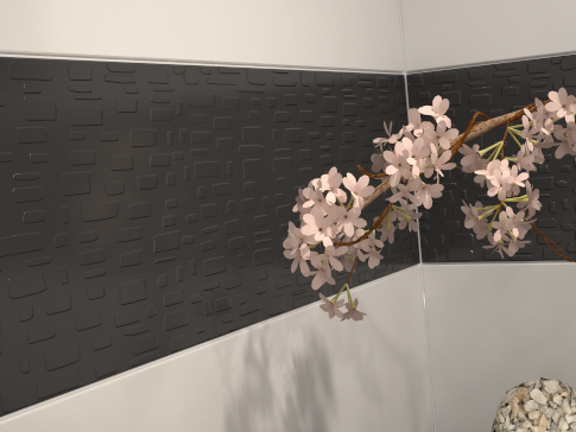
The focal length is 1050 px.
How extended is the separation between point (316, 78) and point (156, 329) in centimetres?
45

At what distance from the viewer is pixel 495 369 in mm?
1531

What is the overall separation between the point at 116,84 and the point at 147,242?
15cm

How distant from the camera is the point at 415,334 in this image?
1530mm

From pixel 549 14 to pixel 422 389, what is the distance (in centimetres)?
55

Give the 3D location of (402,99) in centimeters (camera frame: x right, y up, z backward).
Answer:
(16, 17, -153)

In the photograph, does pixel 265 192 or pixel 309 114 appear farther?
pixel 309 114

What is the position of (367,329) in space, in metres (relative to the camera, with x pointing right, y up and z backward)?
(0.10, -0.15, -1.39)

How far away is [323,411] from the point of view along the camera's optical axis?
49.9 inches

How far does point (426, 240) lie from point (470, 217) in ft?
1.63

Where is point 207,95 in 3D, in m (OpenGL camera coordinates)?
(-0.08, 0.12, -1.07)

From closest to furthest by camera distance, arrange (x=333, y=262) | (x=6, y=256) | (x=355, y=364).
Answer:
(x=6, y=256)
(x=333, y=262)
(x=355, y=364)

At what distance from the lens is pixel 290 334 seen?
1204 millimetres

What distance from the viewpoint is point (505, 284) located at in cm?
151

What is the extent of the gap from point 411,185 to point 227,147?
0.65ft

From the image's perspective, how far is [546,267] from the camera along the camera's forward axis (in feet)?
4.86

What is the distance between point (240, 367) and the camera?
43.5 inches

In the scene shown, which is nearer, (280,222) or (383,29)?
(280,222)

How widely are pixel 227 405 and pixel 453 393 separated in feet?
1.89

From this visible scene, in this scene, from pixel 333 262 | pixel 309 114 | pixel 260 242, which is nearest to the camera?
pixel 333 262

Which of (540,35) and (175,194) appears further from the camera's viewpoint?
(540,35)

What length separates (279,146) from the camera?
1.20 meters

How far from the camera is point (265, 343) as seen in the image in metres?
1.15
